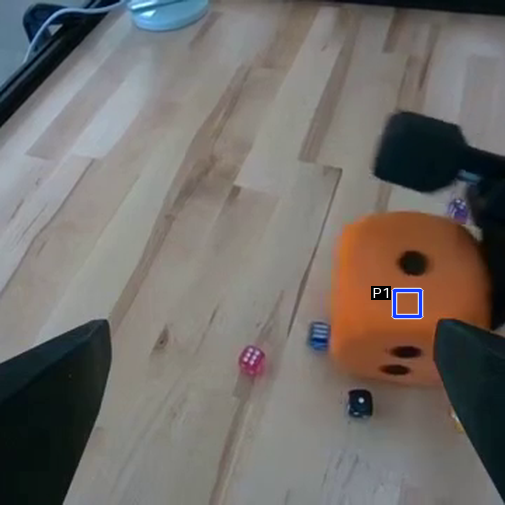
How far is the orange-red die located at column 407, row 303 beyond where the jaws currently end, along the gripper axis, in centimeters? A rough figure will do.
11
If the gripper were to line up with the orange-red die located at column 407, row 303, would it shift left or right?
right
